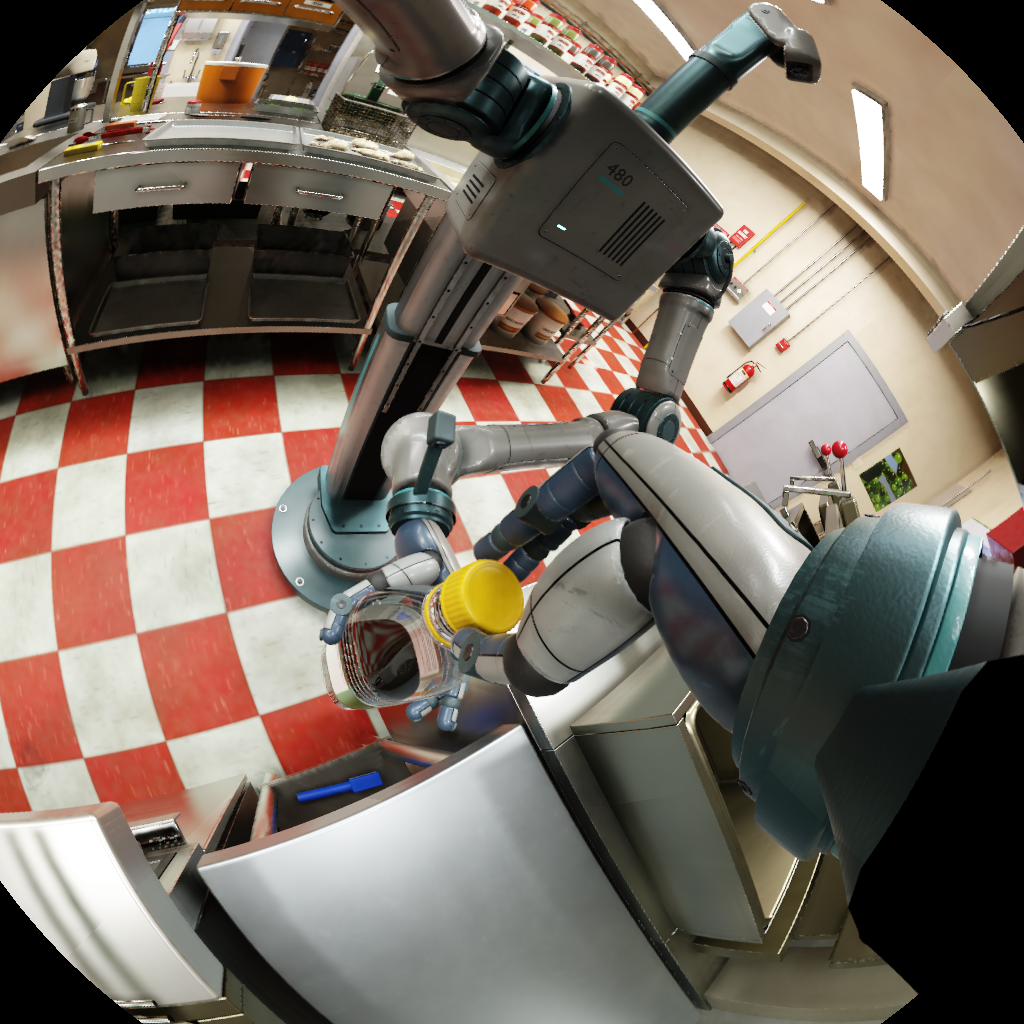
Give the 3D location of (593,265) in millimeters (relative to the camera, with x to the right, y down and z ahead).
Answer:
(98, -297, 385)

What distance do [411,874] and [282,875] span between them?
0.392 feet

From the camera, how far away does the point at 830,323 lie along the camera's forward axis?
2.568 meters

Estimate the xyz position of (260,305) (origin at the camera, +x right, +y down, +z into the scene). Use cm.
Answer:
(-96.1, -78.9, 108.1)

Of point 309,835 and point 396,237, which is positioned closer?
point 309,835

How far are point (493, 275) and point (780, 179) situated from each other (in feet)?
16.074

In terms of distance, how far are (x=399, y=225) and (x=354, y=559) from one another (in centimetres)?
145.0

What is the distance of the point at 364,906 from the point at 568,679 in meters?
0.353

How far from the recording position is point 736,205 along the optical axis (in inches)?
112.38

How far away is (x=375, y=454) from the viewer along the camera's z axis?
0.924m

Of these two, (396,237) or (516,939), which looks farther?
(396,237)

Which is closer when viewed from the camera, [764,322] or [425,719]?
[425,719]

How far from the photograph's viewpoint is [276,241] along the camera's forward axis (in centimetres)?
122.6

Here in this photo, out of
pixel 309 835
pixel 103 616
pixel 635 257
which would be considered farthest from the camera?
pixel 103 616

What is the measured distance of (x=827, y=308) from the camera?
8.296 feet

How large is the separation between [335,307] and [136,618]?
4.407ft

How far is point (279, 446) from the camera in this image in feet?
3.852

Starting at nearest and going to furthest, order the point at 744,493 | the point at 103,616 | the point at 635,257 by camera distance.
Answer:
the point at 744,493 < the point at 635,257 < the point at 103,616

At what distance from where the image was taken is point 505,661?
0.105m

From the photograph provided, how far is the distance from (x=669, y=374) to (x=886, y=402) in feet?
13.071

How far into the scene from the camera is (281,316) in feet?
3.666

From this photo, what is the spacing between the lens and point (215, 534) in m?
0.917

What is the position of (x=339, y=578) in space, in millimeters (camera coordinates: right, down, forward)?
(-518, 200, 1052)
